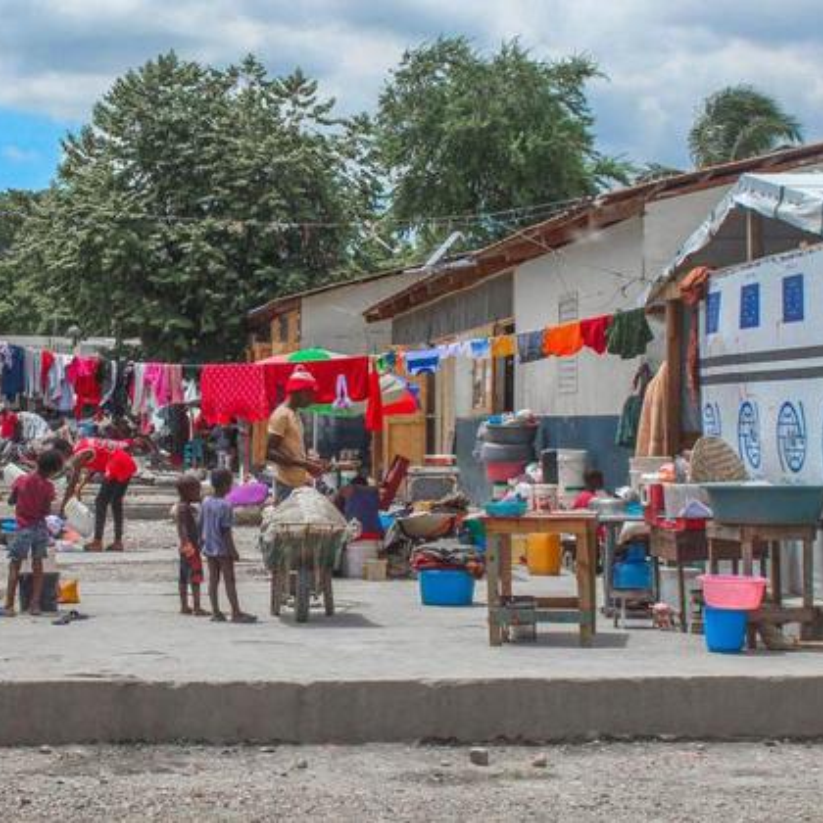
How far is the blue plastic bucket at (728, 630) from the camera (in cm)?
1009.4
